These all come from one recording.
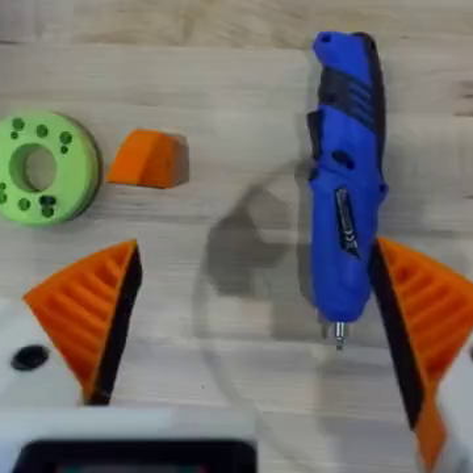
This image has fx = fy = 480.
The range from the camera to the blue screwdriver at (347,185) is 0.329 meters.
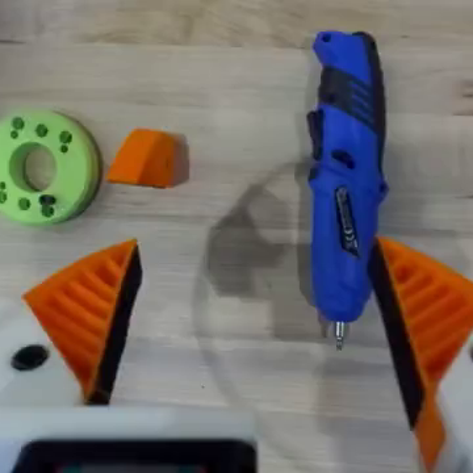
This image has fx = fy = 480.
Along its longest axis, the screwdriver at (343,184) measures 0.201 meters.
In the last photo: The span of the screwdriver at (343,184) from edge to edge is 0.054 meters.
